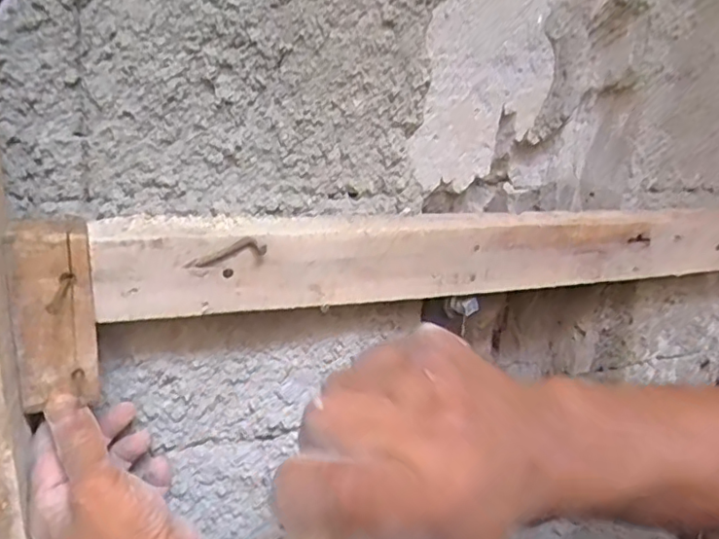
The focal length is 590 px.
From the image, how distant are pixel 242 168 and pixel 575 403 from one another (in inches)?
10.49

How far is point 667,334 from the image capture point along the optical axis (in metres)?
0.67

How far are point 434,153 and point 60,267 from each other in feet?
0.91

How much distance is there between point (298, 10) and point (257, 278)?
0.18 meters

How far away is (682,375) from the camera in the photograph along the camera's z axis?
695mm

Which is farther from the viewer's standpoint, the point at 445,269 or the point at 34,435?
the point at 445,269

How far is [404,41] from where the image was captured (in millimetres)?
425

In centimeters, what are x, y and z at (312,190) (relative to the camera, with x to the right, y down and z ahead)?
(-3.4, -5.9, 43.9)

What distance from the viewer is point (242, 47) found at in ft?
1.26

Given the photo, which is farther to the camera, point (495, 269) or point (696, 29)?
point (696, 29)

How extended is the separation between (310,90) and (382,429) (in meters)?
0.27

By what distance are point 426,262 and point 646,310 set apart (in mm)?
320

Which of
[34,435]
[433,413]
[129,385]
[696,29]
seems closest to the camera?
[433,413]

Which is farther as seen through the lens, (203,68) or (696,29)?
(696,29)

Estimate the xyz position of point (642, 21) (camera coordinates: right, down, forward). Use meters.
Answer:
(0.248, -0.217, 0.511)

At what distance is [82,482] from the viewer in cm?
34.4

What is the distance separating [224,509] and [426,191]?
31.7 centimetres

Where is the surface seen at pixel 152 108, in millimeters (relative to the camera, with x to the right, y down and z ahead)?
(-130, -101, 376)

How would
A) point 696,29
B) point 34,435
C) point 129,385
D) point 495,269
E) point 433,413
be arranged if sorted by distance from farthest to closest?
point 696,29, point 495,269, point 129,385, point 34,435, point 433,413

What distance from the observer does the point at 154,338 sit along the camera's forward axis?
0.43 m

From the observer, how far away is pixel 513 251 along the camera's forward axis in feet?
1.59

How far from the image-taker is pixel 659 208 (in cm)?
58.5

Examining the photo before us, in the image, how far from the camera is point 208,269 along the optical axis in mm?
388
